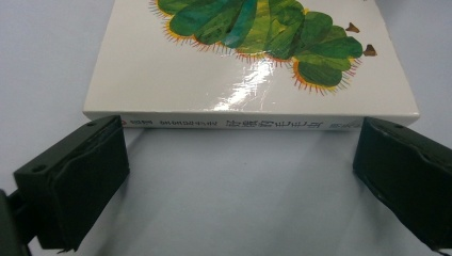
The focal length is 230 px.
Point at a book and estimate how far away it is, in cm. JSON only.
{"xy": [251, 68], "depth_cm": 9.6}
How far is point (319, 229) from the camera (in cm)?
8.8
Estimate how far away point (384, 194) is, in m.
0.071
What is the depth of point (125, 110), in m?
0.085
